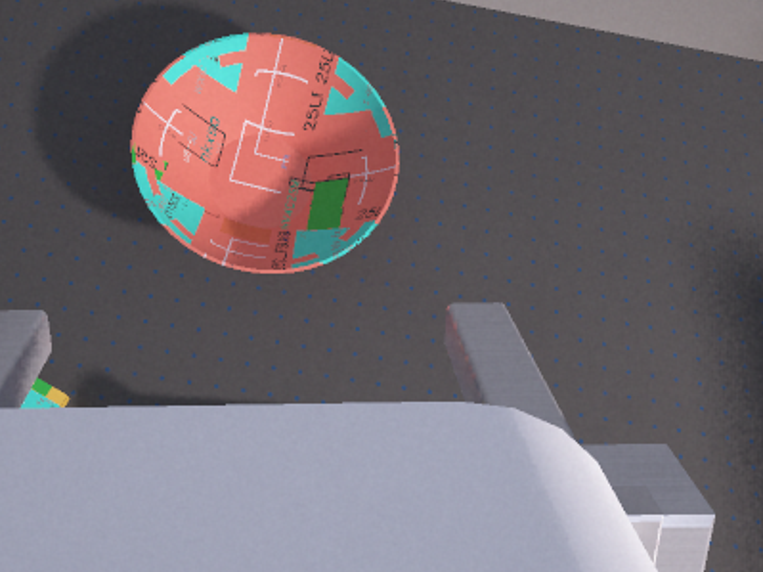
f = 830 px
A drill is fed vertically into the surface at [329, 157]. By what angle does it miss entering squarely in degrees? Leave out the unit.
44
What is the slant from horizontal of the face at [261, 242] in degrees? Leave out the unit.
44
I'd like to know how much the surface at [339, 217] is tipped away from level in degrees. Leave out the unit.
46
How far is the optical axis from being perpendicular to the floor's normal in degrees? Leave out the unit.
68
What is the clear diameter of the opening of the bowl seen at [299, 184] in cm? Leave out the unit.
11.9
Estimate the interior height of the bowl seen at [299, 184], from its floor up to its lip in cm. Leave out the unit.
3.7
